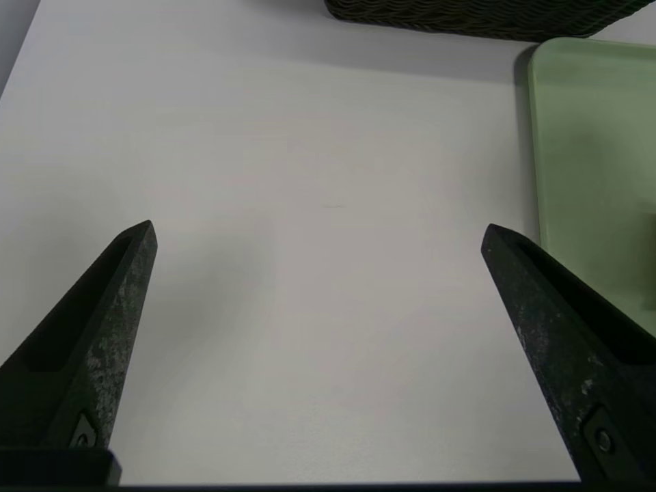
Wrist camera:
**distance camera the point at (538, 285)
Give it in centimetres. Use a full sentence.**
The estimated depth of the point at (538, 285) from the camera is 9.9 centimetres.

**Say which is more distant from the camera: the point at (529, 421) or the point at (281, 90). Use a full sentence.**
Measured from the camera, the farther of the point at (529, 421) and the point at (281, 90) is the point at (281, 90).

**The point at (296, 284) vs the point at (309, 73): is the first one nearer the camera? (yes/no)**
yes

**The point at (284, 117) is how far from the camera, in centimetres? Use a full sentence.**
Seen from the camera, the point at (284, 117) lies at a depth of 34.9 centimetres.

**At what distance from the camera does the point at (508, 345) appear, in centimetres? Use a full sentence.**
From the viewpoint of this photo, the point at (508, 345) is 30.4 centimetres away.

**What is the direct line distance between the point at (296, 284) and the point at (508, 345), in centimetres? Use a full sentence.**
The straight-line distance between the point at (296, 284) and the point at (508, 345) is 14.7 centimetres.

